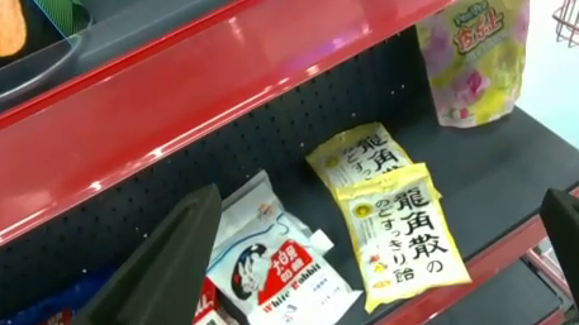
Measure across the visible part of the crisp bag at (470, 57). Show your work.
Physical size: about 15.0 cm
Edges: (425, 69), (525, 44)
Size in the image = sqrt((525 - 425)^2 + (69 - 44)^2) = 103 px
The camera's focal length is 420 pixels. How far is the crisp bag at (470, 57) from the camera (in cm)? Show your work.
Distance = focal length * physical size / size in the image = 420 * 15.0 / 103 = 61.2 cm
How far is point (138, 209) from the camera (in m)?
0.58
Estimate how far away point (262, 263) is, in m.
0.53
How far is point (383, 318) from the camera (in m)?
0.52
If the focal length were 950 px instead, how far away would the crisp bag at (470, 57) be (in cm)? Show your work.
Distance = focal length * physical size / size in the image = 950 * 15.0 / 103 = 138.3 cm
